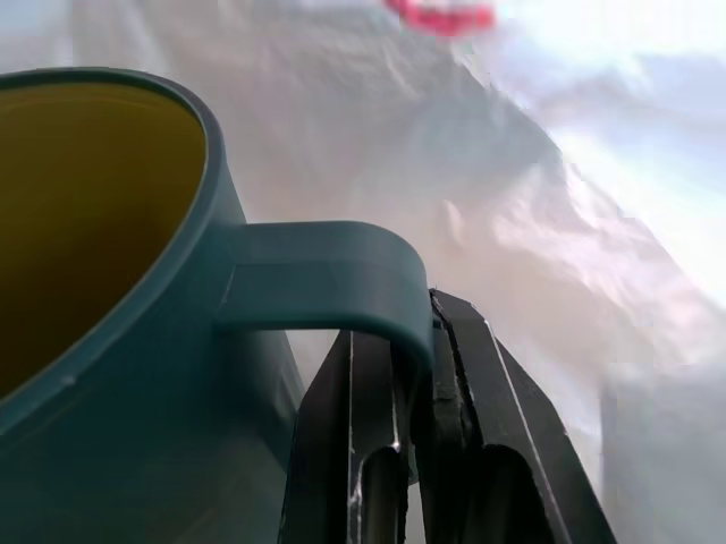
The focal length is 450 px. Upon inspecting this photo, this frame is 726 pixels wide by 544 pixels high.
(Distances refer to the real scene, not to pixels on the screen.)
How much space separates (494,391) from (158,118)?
0.070 m

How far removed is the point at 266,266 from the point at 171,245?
0.014 meters

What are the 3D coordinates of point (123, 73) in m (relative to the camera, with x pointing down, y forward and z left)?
(-0.034, 0.076, 0.040)

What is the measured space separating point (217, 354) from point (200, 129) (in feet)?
0.115

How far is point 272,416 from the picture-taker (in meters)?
0.081

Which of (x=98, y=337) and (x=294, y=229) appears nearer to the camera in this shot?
(x=98, y=337)

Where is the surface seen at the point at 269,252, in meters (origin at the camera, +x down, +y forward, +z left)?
(-0.003, 0.069, 0.013)

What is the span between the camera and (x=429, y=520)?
67mm

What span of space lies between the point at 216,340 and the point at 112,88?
50 mm

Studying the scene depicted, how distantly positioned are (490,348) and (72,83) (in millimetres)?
86

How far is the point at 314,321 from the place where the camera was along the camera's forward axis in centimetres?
6.1

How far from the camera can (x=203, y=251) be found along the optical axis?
0.189 feet

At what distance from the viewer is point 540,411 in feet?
0.205

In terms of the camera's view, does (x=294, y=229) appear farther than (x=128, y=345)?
Yes

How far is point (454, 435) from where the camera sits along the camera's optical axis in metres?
0.061

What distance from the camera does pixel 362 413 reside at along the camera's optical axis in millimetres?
61

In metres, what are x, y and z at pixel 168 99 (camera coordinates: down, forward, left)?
(-0.029, 0.073, 0.031)

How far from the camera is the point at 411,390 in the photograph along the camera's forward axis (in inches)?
2.67

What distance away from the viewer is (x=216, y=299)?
6.1 centimetres

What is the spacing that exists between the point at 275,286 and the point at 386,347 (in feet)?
0.063
